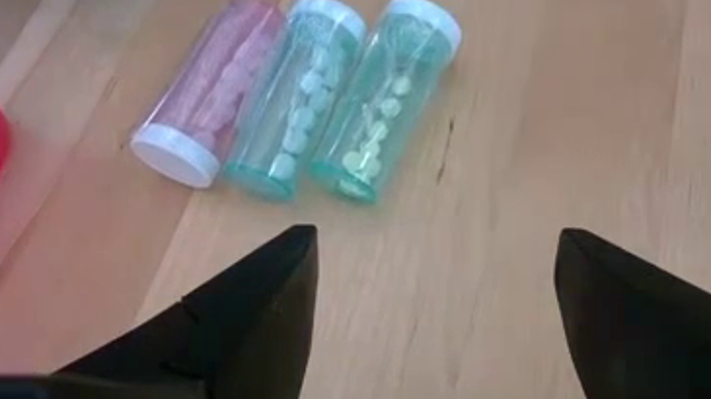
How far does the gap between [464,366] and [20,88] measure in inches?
7.32

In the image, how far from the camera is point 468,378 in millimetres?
175

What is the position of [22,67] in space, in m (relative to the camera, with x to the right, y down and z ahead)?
(-0.125, -0.050, 0.238)

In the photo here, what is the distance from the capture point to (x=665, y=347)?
7.1cm

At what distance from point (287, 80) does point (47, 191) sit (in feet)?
0.297

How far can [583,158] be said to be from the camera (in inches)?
7.67

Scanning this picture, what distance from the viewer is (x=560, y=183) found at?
0.193m

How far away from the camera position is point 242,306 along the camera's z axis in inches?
3.02

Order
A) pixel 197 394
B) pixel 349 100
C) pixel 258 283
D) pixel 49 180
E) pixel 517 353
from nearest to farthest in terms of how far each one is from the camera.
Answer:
pixel 197 394 → pixel 258 283 → pixel 517 353 → pixel 349 100 → pixel 49 180

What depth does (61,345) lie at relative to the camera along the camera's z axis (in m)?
0.194

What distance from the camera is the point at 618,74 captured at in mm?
205

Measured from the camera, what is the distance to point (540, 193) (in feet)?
0.632

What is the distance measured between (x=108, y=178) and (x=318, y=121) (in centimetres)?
7.6

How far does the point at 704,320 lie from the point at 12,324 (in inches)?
7.63

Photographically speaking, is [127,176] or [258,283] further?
[127,176]

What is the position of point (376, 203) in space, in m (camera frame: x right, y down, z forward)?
(0.007, 0.001, 0.198)

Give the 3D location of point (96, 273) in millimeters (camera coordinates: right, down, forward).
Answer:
(-80, 23, 201)

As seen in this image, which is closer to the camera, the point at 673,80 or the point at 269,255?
the point at 269,255

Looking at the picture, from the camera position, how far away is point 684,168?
0.621 feet

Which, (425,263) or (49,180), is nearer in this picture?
(425,263)

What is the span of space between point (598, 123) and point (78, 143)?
17.6 cm

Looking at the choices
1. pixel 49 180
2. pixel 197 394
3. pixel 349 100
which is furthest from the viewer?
pixel 49 180

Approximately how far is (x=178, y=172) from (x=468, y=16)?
0.114m
